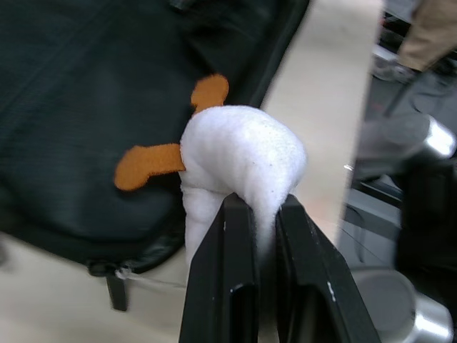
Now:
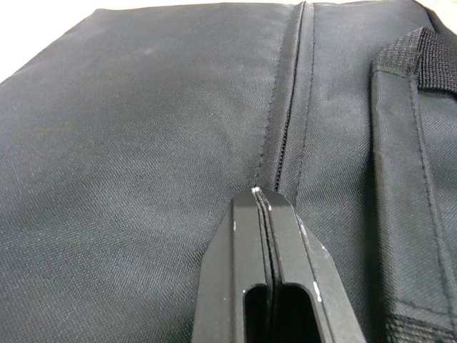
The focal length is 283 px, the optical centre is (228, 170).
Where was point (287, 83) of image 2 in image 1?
out of view
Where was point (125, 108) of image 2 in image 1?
out of view
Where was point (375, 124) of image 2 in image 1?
out of view
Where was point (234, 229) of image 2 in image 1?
moved
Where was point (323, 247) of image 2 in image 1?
on the gripper
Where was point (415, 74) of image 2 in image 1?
out of view
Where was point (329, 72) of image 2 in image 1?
out of view
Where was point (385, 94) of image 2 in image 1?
out of view
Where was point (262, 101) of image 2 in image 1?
out of view
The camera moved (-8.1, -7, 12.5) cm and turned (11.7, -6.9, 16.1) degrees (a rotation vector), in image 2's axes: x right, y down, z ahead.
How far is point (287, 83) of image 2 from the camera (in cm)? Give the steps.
Same point in image 1: out of view, so can't triangulate
Depth by eye ≈ 13.6 cm
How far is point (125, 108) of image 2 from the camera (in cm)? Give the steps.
Same point in image 1: out of view, so can't triangulate
Depth by eye ≈ 14.0 cm
